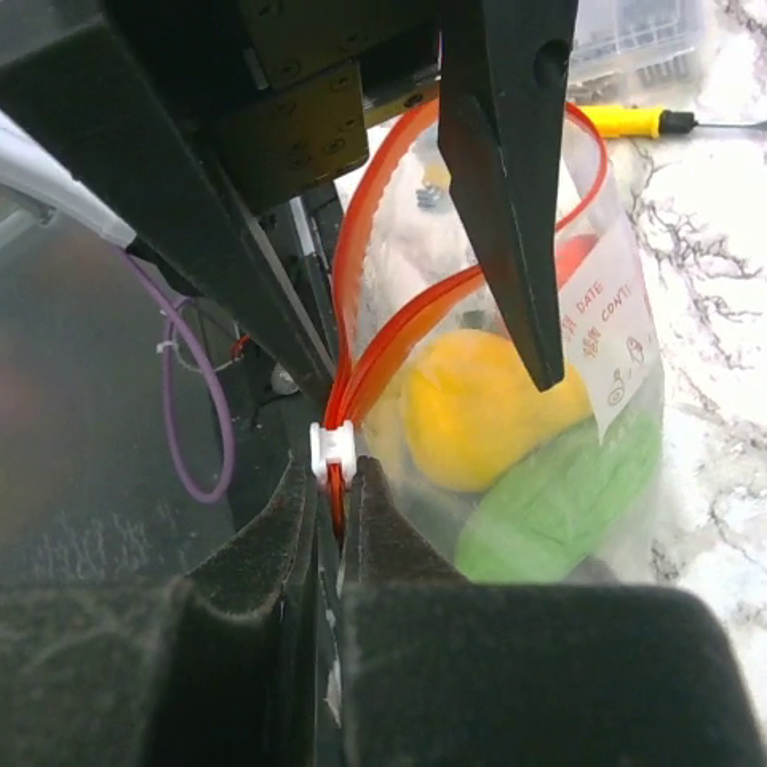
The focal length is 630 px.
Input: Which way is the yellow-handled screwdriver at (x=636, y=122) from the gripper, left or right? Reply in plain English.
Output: To reach the yellow-handled screwdriver at (x=636, y=122), the hand has to go right.
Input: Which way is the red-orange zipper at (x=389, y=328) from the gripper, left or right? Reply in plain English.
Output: To reach the red-orange zipper at (x=389, y=328), the hand has to go right.
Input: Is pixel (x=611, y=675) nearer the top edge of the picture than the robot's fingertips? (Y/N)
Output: N.
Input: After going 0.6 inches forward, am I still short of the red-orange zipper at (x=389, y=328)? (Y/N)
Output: Y.
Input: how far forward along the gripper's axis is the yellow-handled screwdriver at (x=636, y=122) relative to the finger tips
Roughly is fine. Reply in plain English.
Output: Looking down the gripper's axis, the fingertips are behind the yellow-handled screwdriver at (x=636, y=122) by 0.31 metres.
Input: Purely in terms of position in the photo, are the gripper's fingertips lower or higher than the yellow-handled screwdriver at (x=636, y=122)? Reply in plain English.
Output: The gripper's fingertips are lower in the photo.
